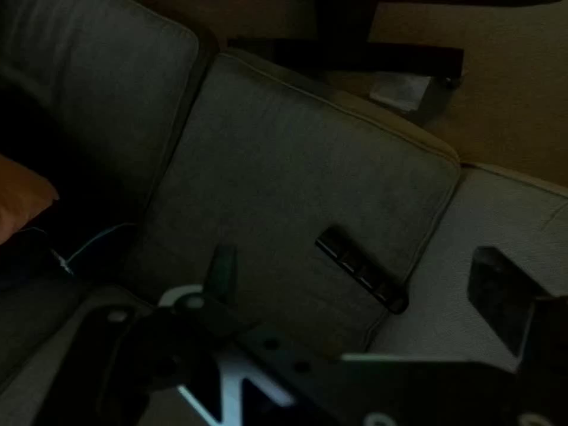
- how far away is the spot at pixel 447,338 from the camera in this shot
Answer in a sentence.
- I'd estimate 73.4 centimeters.
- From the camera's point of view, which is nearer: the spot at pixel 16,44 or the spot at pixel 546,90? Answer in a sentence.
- Pretty sure it's the spot at pixel 16,44.
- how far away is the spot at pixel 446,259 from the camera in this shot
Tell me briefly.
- About 80.3 centimeters from the camera.
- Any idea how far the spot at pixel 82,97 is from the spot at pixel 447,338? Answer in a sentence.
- I'd say 85.1 centimeters.
